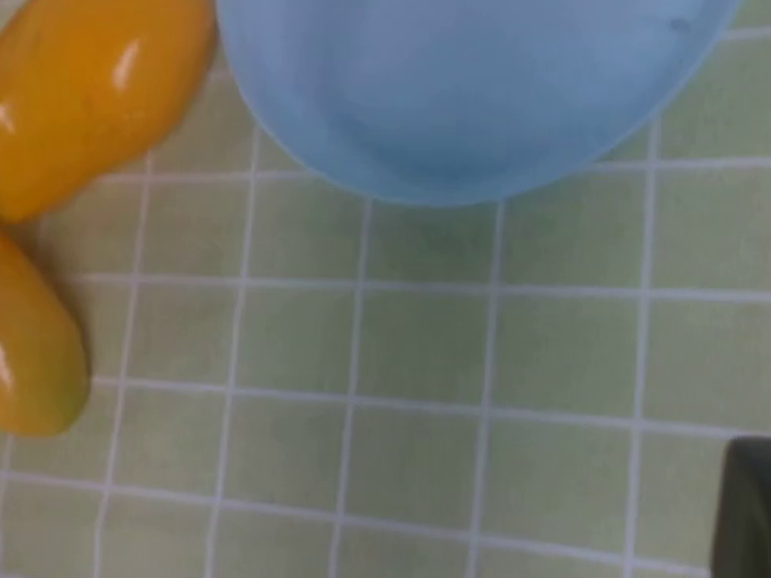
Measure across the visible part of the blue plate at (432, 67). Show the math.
True size ≈ 16.0 cm
Opposite edges: (231, 68), (695, 68)
Size in the image = 695 - 231 = 464 px
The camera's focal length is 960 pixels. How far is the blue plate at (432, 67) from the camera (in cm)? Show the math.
Depth = focal length · true size / size in the image = 960 · 16.0 / 464 = 33.1 cm
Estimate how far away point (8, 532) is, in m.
0.374
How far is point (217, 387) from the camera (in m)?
0.348
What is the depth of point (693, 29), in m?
0.293
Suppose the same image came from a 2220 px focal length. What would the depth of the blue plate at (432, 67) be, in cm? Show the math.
Depth = focal length · true size / size in the image = 2220 · 16.0 / 464 = 76.6 cm
